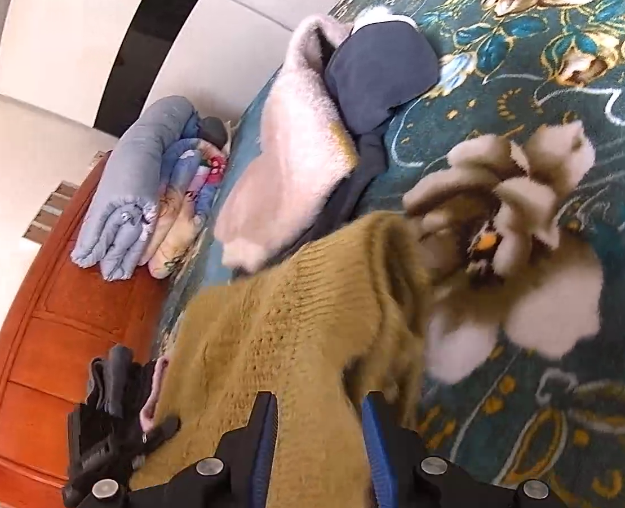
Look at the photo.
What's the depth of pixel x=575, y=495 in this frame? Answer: 2.9 in
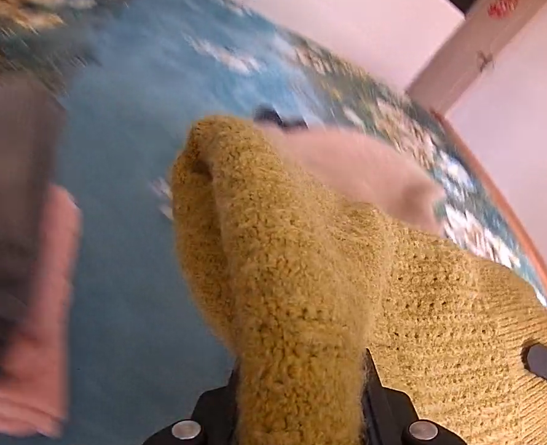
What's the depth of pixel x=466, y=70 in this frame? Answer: 108.1 in
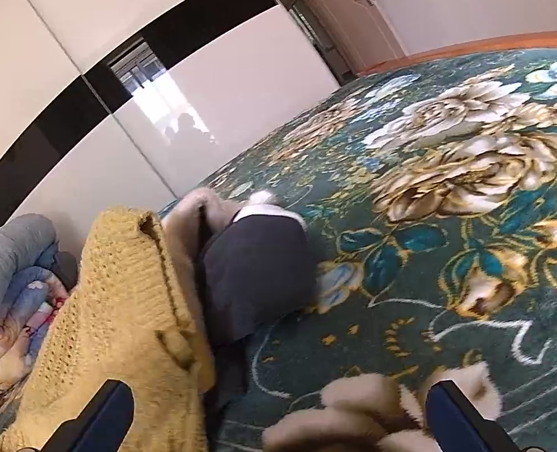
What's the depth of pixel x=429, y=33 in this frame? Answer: 80.4 in
